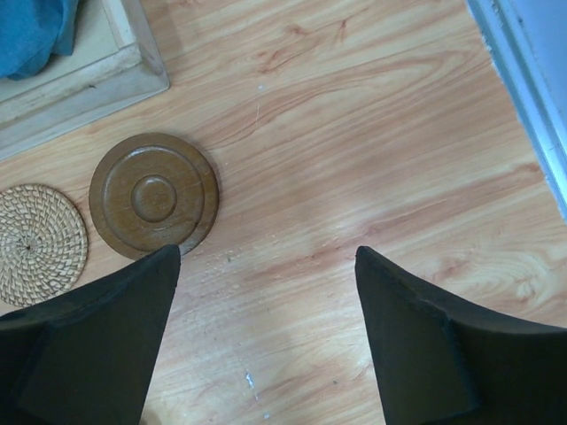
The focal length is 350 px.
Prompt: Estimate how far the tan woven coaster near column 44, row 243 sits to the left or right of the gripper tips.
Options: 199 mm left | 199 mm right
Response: 199 mm left

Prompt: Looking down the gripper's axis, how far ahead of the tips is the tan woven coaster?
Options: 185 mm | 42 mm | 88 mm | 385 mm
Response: 88 mm

